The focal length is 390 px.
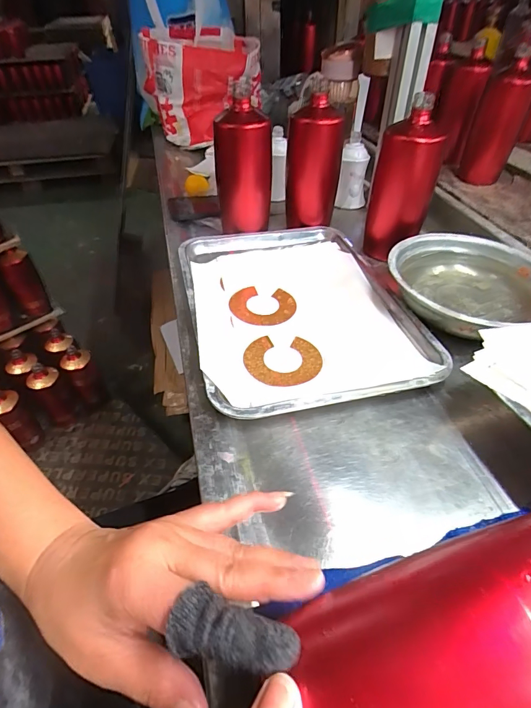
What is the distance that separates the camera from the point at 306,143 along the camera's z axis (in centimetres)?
58.2

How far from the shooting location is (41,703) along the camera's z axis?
206mm

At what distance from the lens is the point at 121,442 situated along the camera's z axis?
1060mm

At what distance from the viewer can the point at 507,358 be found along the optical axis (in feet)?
1.18

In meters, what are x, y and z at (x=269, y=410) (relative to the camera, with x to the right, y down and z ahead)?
(0.004, 0.051, 0.354)

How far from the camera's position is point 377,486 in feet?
1.07

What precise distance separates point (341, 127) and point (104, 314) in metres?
1.35

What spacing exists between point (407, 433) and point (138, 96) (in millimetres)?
1190

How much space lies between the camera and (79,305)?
1.70 metres

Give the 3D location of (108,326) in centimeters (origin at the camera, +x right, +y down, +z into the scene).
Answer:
(-63.7, -11.2, 159.7)

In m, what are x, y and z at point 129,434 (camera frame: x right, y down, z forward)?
(-0.371, 0.220, 1.073)

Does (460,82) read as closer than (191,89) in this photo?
Yes

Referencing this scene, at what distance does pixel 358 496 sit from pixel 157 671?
0.616 feet

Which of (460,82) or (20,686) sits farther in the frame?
(460,82)

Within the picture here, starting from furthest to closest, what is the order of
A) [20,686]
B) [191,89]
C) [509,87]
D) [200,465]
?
[191,89] > [509,87] > [200,465] > [20,686]

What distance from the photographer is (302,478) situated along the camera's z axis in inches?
12.94

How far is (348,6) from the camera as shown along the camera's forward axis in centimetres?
132.8

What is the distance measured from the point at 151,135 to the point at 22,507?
1.25 meters

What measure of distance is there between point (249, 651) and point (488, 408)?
0.33 m

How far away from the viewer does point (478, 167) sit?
29.36 inches

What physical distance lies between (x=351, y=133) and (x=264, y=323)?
0.44m

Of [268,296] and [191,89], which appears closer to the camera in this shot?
[268,296]

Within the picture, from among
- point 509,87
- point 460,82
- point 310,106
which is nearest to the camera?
point 310,106
